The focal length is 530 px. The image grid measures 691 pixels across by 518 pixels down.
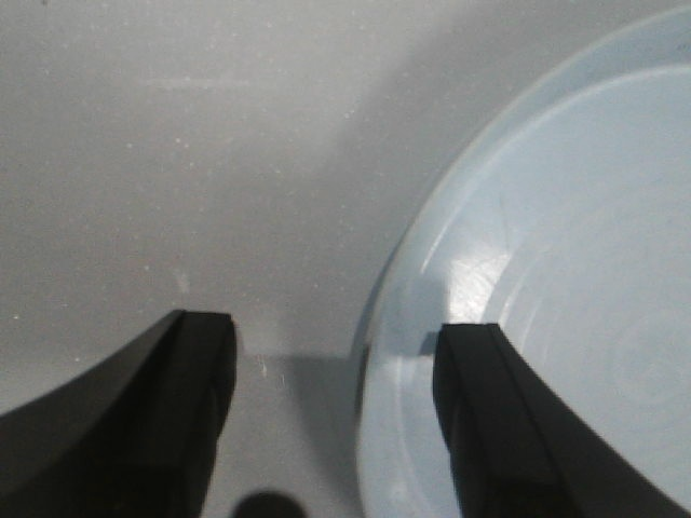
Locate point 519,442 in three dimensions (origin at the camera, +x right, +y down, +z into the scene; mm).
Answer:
(25, 30, 78)

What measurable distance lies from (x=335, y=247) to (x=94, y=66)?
66 mm

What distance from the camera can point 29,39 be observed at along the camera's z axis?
0.11m

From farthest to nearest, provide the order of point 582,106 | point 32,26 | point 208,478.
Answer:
1. point 582,106
2. point 32,26
3. point 208,478

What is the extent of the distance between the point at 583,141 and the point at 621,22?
0.03 metres

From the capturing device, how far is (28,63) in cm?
11.1

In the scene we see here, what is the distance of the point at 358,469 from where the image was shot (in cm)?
14.3

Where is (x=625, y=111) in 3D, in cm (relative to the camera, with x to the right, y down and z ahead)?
(7.1, -3.2, 13.7)

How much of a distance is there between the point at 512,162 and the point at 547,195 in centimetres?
1.4

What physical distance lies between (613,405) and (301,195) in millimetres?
109

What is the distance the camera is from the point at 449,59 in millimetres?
126

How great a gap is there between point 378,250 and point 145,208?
5.6 centimetres

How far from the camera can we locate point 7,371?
12.3cm

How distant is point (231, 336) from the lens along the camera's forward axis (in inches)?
4.36

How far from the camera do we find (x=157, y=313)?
12.6 centimetres

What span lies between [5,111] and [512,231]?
120 mm

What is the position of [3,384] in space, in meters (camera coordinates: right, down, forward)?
(-0.079, 0.035, 0.123)

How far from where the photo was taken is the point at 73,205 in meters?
0.12

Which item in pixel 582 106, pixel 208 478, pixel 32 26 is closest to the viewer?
pixel 208 478

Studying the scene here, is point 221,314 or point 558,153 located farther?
point 558,153

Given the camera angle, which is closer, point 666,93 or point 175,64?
point 175,64

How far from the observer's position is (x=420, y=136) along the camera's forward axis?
0.13 m

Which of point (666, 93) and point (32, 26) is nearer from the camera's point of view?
point (32, 26)
